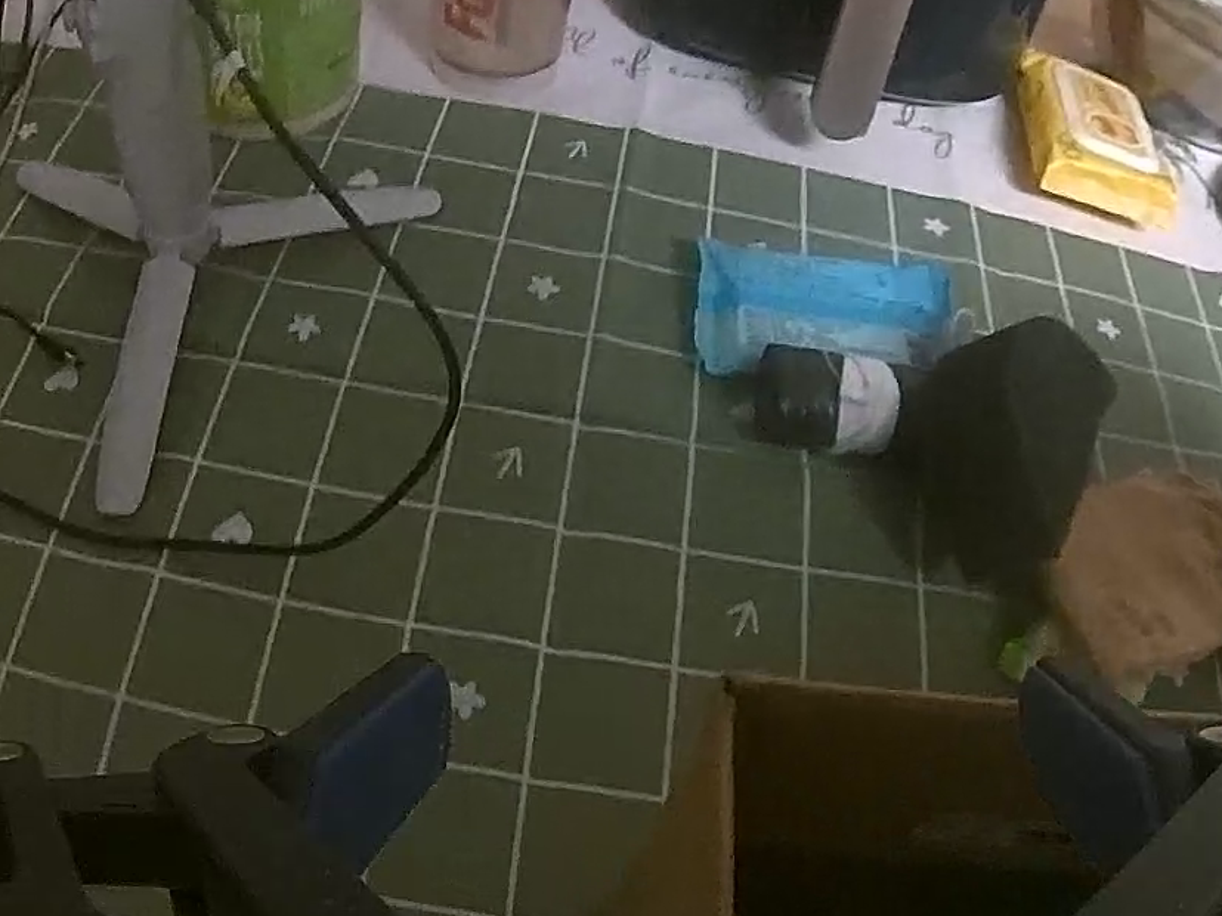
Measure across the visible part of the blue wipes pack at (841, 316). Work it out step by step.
Physical size ≈ 12.9 cm
Opposite edges: (692, 307), (961, 324)
Apparent size = √((961 − 692)² + (324 − 307)²) = 270 px
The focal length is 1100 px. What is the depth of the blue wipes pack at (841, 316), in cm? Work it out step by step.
Depth = focal length × physical size ÷ apparent size = 1100 × 12.9 ÷ 270 = 52.6 cm
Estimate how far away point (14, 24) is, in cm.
51.0
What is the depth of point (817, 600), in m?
0.420
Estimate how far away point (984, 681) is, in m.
0.416
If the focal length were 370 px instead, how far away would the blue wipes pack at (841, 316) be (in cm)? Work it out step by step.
Depth = focal length × physical size ÷ apparent size = 370 × 12.9 ÷ 270 = 17.7 cm
